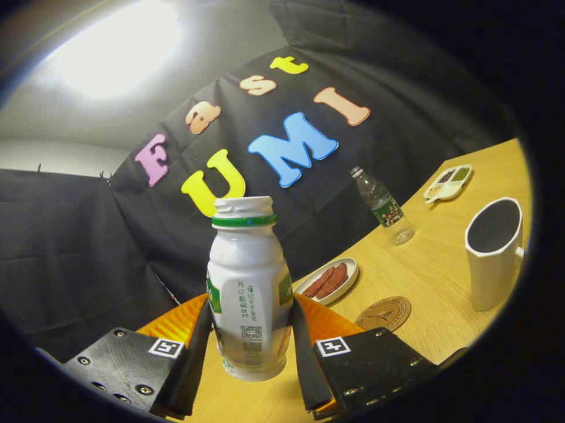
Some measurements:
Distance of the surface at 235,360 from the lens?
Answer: around 9.4 cm
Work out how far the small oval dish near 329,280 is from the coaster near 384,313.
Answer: around 19.8 cm
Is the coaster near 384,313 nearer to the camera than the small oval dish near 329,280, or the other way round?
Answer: the coaster
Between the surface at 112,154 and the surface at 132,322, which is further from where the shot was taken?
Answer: the surface at 112,154
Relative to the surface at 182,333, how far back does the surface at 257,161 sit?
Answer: around 75.1 cm
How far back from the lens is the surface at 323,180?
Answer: around 77.0 cm
